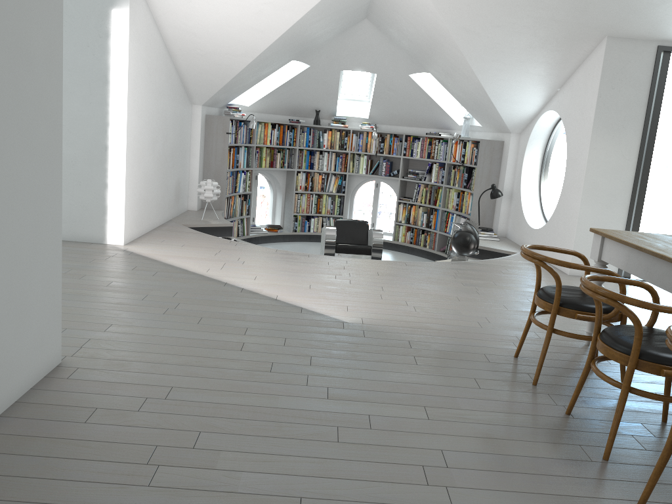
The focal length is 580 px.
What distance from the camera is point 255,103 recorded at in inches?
368

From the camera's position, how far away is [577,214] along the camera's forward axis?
6.10 meters

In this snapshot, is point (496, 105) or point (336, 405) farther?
point (496, 105)

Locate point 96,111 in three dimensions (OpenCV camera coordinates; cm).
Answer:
(-227, -117, 551)

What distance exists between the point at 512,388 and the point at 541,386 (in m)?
0.19

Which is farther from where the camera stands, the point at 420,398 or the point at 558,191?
the point at 558,191

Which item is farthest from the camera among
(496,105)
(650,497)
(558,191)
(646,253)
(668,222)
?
(558,191)

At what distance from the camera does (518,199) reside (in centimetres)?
800

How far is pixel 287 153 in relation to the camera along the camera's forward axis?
392 inches

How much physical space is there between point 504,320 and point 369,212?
98.9ft

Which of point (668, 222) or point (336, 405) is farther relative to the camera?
point (668, 222)

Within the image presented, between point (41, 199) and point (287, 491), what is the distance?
1676mm

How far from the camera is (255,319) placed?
12.8 ft

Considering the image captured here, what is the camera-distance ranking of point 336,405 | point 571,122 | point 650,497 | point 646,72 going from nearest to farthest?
point 650,497, point 336,405, point 646,72, point 571,122

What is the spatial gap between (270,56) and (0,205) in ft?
17.3

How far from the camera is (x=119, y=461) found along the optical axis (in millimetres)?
2187

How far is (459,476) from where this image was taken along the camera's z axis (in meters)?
2.28

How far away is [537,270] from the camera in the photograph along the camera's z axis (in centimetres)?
350

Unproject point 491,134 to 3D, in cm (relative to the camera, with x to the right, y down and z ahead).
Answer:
(238, -153, 891)

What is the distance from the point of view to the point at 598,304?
9.12ft

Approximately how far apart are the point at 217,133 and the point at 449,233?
13.0 ft

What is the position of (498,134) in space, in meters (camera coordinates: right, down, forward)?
(2.43, -1.50, 8.69)

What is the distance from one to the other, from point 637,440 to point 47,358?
283 centimetres
